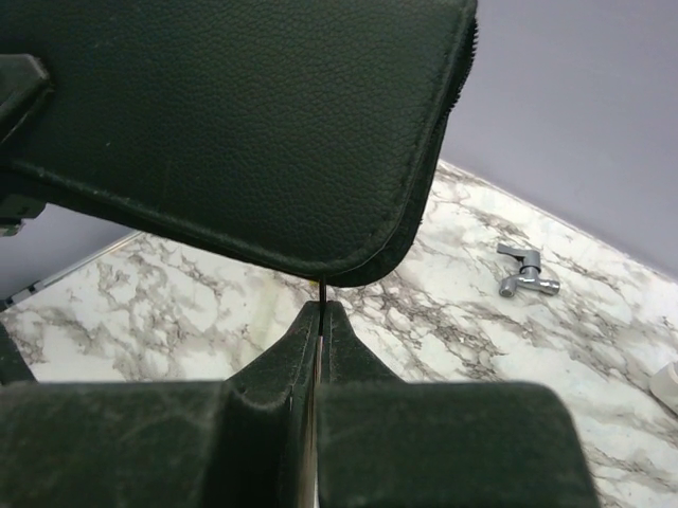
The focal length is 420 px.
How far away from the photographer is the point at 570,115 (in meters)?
0.60

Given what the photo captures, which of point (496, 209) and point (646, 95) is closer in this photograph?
point (646, 95)

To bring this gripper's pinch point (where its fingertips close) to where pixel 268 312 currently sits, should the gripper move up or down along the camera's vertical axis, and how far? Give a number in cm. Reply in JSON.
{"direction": "down", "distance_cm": 5.5}

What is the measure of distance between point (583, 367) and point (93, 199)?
1.815 ft

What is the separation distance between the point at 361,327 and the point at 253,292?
0.16 metres

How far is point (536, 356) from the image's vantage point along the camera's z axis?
1.703 feet

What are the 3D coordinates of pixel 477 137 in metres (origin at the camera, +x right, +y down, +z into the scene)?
(0.237, -0.209, 0.725)

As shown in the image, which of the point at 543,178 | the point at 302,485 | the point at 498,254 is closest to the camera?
the point at 302,485

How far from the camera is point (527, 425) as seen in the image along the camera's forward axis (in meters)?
0.03

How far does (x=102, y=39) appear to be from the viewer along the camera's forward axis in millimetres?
142

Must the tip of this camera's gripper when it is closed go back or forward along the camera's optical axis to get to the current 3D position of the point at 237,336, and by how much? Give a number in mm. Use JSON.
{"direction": "forward", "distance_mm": 380}

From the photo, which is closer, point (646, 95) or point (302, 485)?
point (302, 485)

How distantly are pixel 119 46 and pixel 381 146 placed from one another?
99 mm

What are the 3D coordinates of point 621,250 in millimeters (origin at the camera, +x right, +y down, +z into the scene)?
(439, -9, 646)

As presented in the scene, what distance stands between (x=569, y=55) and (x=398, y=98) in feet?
1.89

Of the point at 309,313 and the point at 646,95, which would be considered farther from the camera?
the point at 646,95

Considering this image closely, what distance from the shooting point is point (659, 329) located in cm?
54.9

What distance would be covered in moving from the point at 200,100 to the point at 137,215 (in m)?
0.04

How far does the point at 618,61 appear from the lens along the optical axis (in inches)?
20.66

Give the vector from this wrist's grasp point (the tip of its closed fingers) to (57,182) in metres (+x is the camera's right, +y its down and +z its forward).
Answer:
(-0.098, -0.047, 0.001)

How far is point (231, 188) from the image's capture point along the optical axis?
12.9 centimetres

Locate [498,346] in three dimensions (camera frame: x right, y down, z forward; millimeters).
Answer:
(199, 115, 527)

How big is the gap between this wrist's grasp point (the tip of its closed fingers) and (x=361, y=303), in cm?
42.3

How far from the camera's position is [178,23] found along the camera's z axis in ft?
0.44

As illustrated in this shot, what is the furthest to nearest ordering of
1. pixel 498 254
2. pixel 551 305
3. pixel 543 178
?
pixel 543 178
pixel 498 254
pixel 551 305

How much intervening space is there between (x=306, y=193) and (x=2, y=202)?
0.481ft

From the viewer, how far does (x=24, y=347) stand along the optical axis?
0.51m
